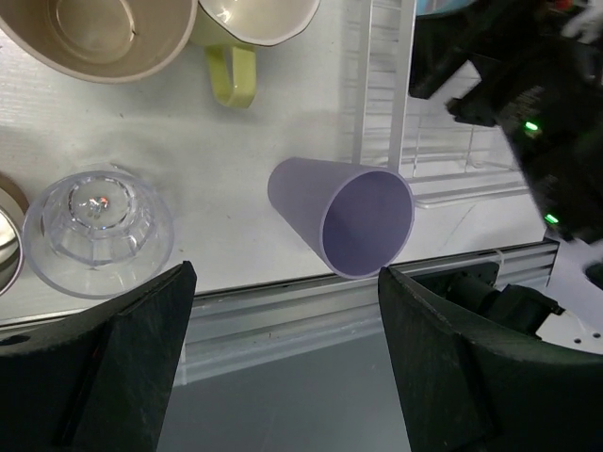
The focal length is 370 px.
(1) Suppose the cream mug at (270, 19) is to be moved into the tan cup at (104, 41)'s column of the photo. Is the needed shift toward the right?
Solution: No.
(2) If the gripper's shell got scuffed by the tan cup at (104, 41), which side, right or left in the camera's view, would the scuff least likely be on?
Solution: Right.
